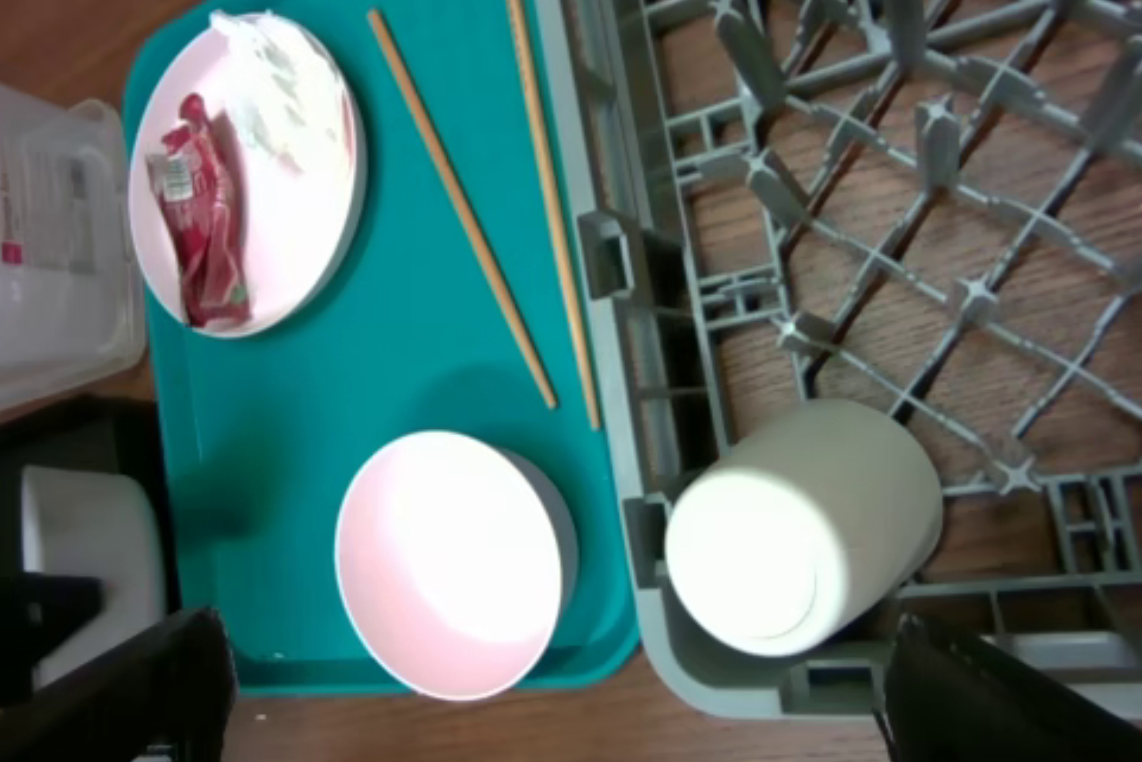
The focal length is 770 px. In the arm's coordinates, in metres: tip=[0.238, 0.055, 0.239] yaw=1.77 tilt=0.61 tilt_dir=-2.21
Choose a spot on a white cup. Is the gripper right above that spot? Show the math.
White cup: at (808, 521)
Where the gripper would land: (759, 495)
Offset right in the picture ~ 0.013 m
Offset up in the picture ~ -0.006 m
Picture right, in the arm's axes = (cos(yaw), sin(yaw)) = (cos(1.77), sin(1.77)) = (-0.198, 0.980)
Picture up, in the arm's axes = (-sin(yaw), cos(yaw)) = (-0.980, -0.198)
Move = offset right * picture right + offset up * picture up = 0.013 * (-0.198, 0.980) + (-0.006) * (-0.980, -0.198) = (0.003, 0.014) m
Target = tip + move = (0.238, 0.055) + (0.003, 0.014) = (0.241, 0.069) m
Length of the move = sqrt(0.003**2 + 0.014**2) = 0.014 m
Lined up (within 0.02 m)? 0.014 < 0.02, so yes
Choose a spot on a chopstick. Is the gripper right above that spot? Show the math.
Chopstick: at (376, 15)
Where the gripper would land: (759, 495)
Offset right in the picture ~ -0.228 m
Offset up in the picture ~ 0.230 m
Picture right, in the arm's axes = (cos(yaw), sin(yaw)) = (cos(1.77), sin(1.77)) = (-0.198, 0.980)
Picture up, in the arm's axes = (-sin(yaw), cos(yaw)) = (-0.980, -0.198)
Move = offset right * picture right + offset up * picture up = -0.228 * (-0.198, 0.980) + 0.230 * (-0.980, -0.198) = (-0.180, -0.269) m
Target = tip + move = (0.238, 0.055) + (-0.180, -0.269) = (0.058, -0.214) m
Length of the move = sqrt((-0.180)**2 + (-0.269)**2) = 0.324 m
Lined up (within 0.02 m)? 0.324 >= 0.02, so no
